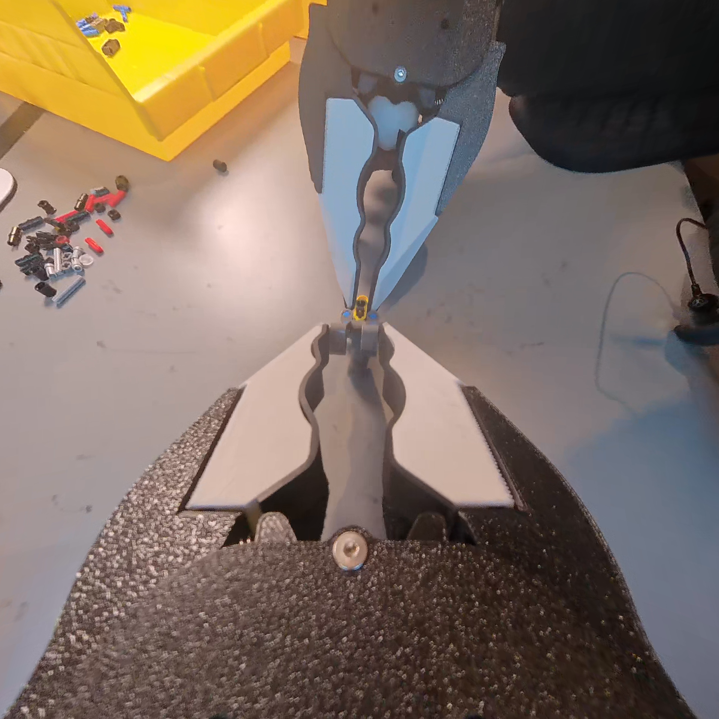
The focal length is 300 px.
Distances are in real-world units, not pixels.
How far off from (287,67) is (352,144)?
27.4 cm

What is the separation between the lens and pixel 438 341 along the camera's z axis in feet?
0.627

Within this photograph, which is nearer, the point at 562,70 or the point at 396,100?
the point at 396,100

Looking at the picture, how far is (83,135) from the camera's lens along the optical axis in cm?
28.0

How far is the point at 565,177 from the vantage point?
0.804 feet

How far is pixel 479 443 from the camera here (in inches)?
3.04

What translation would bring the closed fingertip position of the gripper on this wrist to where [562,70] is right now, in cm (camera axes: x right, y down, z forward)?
(15.4, -20.4, 7.6)

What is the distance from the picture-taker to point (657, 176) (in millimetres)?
243

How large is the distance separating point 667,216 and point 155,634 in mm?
350

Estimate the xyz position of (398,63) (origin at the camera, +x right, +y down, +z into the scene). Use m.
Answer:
(0.017, -0.132, 0.134)

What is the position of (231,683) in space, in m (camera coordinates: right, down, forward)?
(-0.016, 0.042, 0.039)

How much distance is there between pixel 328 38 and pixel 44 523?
27.2 centimetres

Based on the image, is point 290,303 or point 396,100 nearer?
point 396,100

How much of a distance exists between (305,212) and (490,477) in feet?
0.762

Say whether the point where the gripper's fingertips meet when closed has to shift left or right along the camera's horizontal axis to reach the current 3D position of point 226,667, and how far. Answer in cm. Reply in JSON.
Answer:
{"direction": "left", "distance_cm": 1.8}

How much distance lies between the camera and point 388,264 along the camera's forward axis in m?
0.169

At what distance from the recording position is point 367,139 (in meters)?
0.148

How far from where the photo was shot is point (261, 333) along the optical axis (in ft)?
0.644

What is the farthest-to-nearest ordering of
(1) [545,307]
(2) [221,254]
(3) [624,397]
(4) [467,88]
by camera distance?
1. (2) [221,254]
2. (1) [545,307]
3. (3) [624,397]
4. (4) [467,88]

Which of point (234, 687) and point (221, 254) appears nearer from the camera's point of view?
point (234, 687)

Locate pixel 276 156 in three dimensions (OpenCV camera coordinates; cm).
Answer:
(-7.3, -17.7, 26.3)

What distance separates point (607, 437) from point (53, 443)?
309 mm

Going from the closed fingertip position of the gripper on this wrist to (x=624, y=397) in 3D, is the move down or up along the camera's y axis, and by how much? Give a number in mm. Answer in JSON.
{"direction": "down", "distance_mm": 37}

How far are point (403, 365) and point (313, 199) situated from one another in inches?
7.70

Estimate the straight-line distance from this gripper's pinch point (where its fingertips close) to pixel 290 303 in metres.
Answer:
0.074

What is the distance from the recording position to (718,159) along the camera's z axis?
0.250 meters

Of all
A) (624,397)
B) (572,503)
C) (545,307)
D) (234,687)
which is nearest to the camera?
(234,687)
